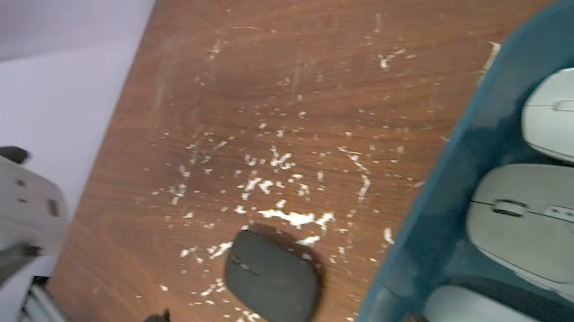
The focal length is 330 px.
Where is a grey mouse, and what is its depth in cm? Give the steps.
Position in the image: (269, 278)
Edge pixels: (255, 312), (287, 250)
Apparent size = √((287 - 255)² + (312 - 250)²) = 70 px
True size ≈ 5.6 cm
Distance = focal length × true size / apparent size = 330 × 5.6 / 70 = 26.4 cm
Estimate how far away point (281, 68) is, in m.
0.390
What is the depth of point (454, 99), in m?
0.254
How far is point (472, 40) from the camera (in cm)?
26.1
